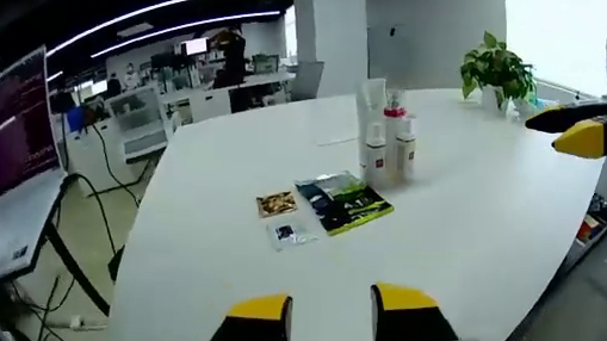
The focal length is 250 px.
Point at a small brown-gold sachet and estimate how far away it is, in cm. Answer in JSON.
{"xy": [277, 204], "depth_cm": 41.5}
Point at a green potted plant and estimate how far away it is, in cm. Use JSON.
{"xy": [495, 70], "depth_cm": 85.6}
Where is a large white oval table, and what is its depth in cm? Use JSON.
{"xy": [220, 280], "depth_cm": 26.8}
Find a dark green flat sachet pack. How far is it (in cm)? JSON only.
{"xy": [345, 203], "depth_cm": 40.5}
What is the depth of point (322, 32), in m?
2.673
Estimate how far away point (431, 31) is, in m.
2.578
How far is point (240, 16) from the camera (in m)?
4.607
